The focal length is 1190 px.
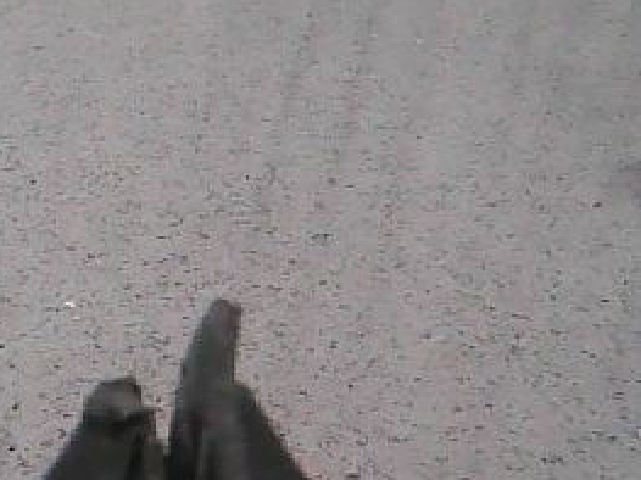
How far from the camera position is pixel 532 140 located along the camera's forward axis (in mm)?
596

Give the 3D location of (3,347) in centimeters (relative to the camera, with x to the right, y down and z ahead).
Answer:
(-11.0, 3.8, 40.9)

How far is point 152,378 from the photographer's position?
404 mm

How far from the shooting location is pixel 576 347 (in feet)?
1.462

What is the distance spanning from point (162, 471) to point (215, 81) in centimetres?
52.0

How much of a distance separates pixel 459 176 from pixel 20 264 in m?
0.209

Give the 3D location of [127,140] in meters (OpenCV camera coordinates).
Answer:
(-0.090, -0.047, 0.556)

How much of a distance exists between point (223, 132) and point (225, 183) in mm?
53

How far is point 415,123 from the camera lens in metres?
0.601

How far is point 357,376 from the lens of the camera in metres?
0.418

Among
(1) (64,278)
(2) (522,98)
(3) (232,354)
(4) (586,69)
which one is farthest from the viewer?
(4) (586,69)

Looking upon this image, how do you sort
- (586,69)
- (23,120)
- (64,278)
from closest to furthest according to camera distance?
(64,278), (23,120), (586,69)

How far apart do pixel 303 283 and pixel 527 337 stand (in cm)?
8.5

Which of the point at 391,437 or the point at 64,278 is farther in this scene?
the point at 64,278

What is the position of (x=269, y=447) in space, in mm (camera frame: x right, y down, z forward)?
(-4, 18, 105)

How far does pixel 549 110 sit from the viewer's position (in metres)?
0.630

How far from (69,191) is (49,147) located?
0.042 metres

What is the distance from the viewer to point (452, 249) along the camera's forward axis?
0.497 metres

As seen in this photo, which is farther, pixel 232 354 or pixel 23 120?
pixel 23 120

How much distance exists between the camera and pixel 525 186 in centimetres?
55.2

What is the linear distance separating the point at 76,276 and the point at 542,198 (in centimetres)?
21.4

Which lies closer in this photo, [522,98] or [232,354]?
[232,354]

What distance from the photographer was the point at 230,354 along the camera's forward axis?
0.130 m
